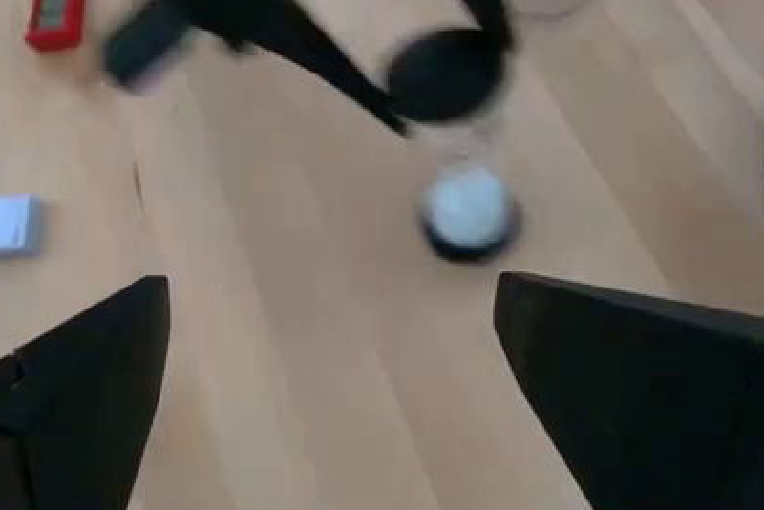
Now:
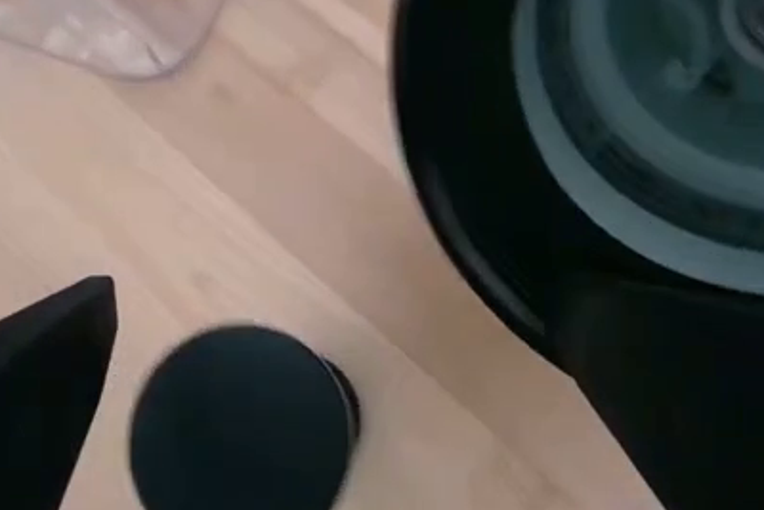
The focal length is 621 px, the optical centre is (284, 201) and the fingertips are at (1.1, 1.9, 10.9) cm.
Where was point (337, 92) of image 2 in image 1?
[676, 75]
